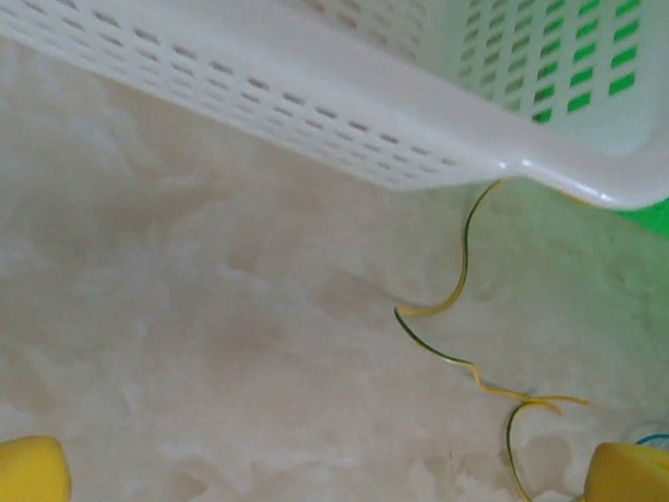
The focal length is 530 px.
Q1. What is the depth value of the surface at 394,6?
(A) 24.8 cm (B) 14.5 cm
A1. A

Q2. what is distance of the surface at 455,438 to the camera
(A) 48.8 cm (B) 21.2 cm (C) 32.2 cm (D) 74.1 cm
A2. B

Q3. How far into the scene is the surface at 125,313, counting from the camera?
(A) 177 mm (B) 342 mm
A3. A

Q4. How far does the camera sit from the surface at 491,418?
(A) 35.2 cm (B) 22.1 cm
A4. B

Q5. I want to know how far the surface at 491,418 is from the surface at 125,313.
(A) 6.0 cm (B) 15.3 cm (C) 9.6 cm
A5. B

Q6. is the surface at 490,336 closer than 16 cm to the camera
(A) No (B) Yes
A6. A

